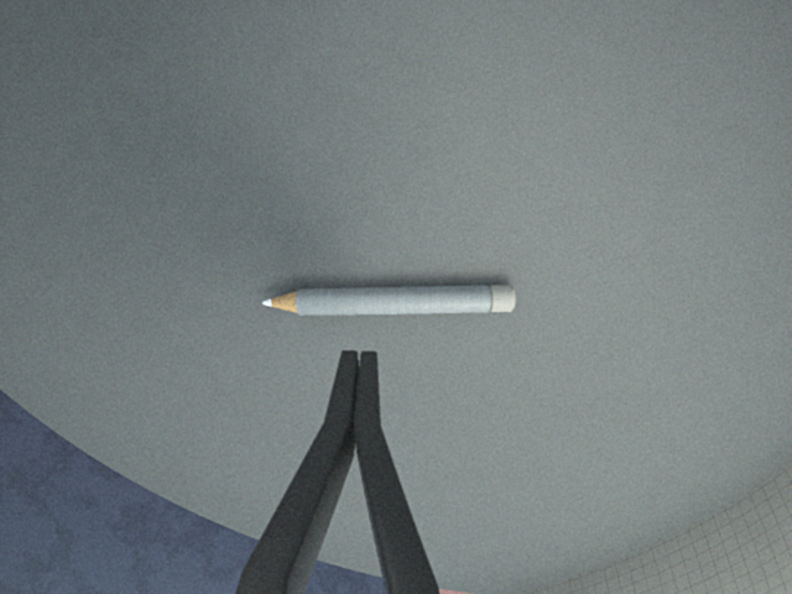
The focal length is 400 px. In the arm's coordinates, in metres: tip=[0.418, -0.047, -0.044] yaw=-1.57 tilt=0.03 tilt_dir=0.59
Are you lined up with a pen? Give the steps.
Pen: at (397, 300)
Where the gripper would land: (368, 308)
Offset right in the image ≈ 0.011 m
Offset up in the image ≈ 0.004 m
Image right, in the arm's axes = (cos(yaw), sin(yaw)) = (cos(-1.57), sin(-1.57)) = (0.001, -1.000)
Image up, in the arm's axes = (-sin(yaw), cos(yaw)) = (1.000, 0.001)
Move = offset right * image right + offset up * image up = 0.011 * (0.001, -1.000) + 0.004 * (1.000, 0.001) = (0.004, -0.011) m
Goal = tip + move = (0.418, -0.047) + (0.004, -0.011) = (0.422, -0.058) m
Length of the move = sqrt(0.004^2 + (-0.011)^2) = 0.012 m
Lined up (within 0.02 m)? 0.012 < 0.02, so yes
